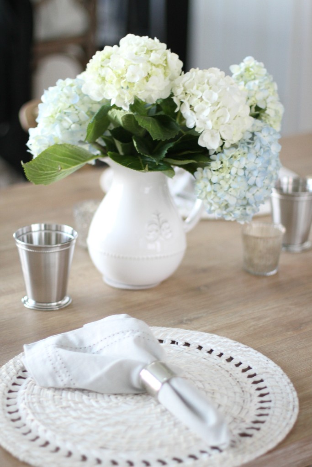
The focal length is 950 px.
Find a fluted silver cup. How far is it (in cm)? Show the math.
Location: (45, 264)
Edge pixels: (44, 224), (46, 309)
Size in pixels = sqrt((46 - 44)^2 + (309 - 224)^2) = 85 px
Real size ≈ 12.3 cm
Distance from the camera = focal length * real size / size in pixels = 950 * 12.3 / 85 = 137.5 cm
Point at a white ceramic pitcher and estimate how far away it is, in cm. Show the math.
Location: (138, 230)
Edge pixels: (133, 288), (144, 173)
Size in pixels = sqrt((144 - 133)^2 + (288 - 173)^2) = 116 px
Real size ≈ 17.2 cm
Distance from the camera = focal length * real size / size in pixels = 950 * 17.2 / 116 = 140.9 cm
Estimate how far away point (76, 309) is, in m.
1.370
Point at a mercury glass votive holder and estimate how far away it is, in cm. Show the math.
Location: (261, 247)
Edge pixels: (259, 275), (264, 222)
Size in pixels = sqrt((264 - 259)^2 + (275 - 222)^2) = 53 px
Real size ≈ 8.3 cm
Distance from the camera = focal length * real size / size in pixels = 950 * 8.3 / 53 = 148.8 cm
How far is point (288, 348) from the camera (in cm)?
126.4
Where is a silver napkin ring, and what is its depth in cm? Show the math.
Location: (156, 376)
Edge pixels: (145, 388), (166, 364)
Size in pixels = sqrt((166 - 145)^2 + (388 - 364)^2) = 32 px
Real size ≈ 3.7 cm
Distance from the camera = focal length * real size / size in pixels = 950 * 3.7 / 32 = 109.8 cm
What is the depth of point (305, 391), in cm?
116.4
